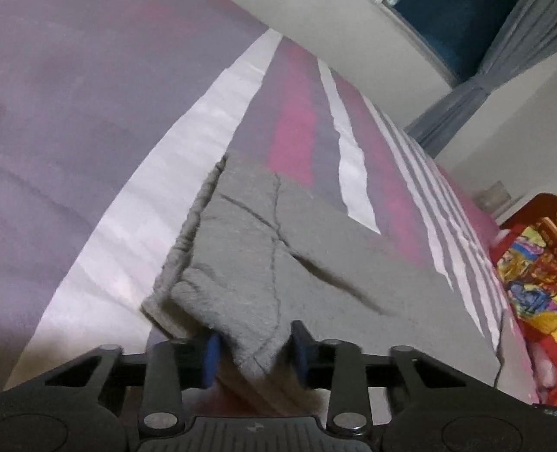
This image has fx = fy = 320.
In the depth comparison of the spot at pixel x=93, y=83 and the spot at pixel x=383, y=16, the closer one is the spot at pixel x=93, y=83.
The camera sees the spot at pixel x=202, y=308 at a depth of 14 cm.
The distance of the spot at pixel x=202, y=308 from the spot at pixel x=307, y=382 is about 6 cm.
